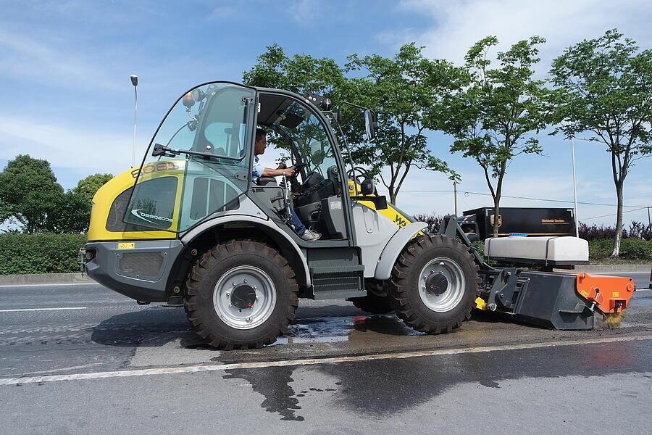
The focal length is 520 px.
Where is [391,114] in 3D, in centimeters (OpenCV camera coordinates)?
(207, -326, 1630)

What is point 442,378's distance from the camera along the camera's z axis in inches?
162

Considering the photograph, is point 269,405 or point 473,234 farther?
point 473,234

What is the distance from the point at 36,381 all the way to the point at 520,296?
4.95 m

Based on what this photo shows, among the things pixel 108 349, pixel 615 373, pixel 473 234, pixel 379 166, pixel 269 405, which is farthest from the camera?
pixel 379 166

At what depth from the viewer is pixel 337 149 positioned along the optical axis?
5.47 meters

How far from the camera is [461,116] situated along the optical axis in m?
17.0

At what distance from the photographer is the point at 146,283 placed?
4664 millimetres

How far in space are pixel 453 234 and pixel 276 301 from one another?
2440mm

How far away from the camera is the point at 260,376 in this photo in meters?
4.13

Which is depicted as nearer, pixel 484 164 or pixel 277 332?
pixel 277 332

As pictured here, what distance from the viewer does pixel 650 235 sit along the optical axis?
85.1 ft

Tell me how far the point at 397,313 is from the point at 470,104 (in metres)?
13.2

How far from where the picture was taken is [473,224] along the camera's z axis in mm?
7766

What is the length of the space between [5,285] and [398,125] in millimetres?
12291

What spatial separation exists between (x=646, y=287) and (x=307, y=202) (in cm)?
962

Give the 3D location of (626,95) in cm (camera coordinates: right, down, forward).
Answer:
(1145, -466, 1966)

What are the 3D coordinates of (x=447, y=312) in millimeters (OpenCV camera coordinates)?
(1298, 1019, 5512)

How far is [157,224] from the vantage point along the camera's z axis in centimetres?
475

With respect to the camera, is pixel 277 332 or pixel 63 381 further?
pixel 277 332

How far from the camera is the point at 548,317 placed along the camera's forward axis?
572 cm

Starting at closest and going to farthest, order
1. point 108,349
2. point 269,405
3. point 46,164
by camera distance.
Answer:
point 269,405, point 108,349, point 46,164

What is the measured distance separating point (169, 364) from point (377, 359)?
183 cm
